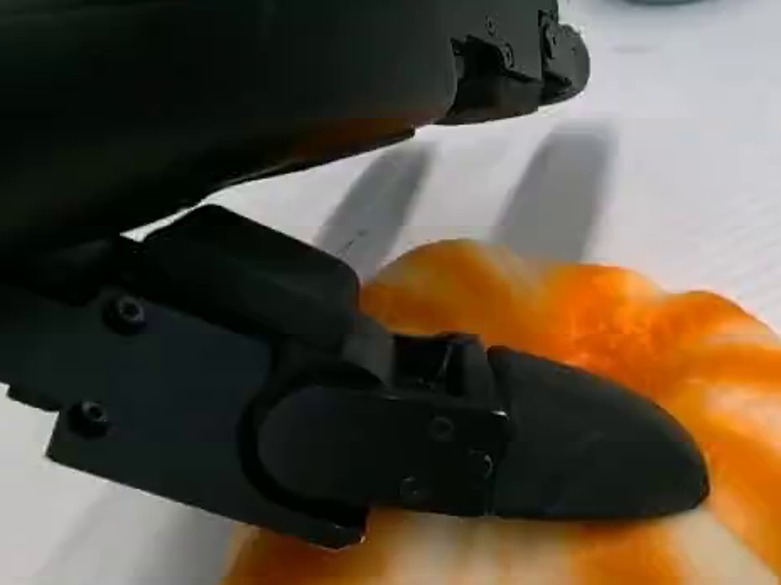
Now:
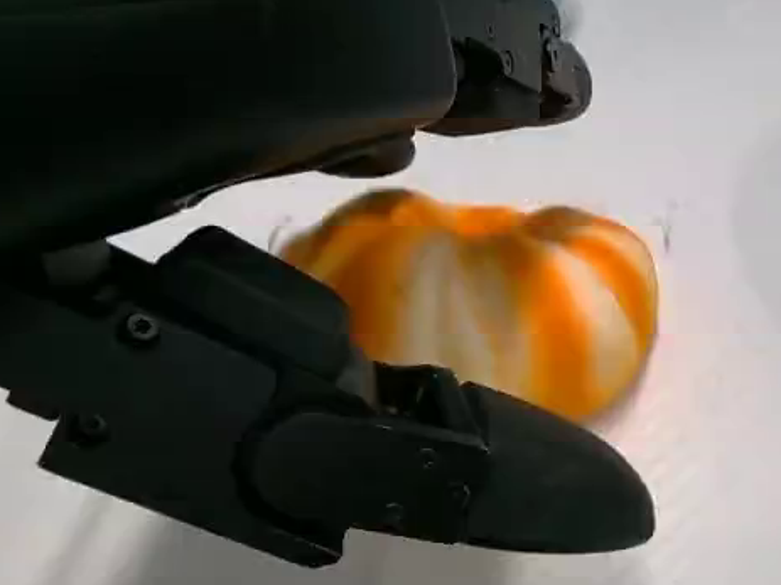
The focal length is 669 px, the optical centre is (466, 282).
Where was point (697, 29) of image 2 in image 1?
out of view
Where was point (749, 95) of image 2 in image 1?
out of view
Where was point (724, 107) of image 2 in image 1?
out of view
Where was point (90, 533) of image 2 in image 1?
out of view
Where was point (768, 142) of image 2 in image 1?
out of view
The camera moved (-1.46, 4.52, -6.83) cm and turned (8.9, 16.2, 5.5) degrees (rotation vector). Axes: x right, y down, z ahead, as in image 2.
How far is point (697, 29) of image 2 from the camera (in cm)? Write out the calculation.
Match in image 1: out of view, so can't triangulate
Estimated depth ≈ 32.4 cm
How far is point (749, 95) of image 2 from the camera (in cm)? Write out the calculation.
Match in image 1: out of view, so can't triangulate
Estimated depth ≈ 27.2 cm
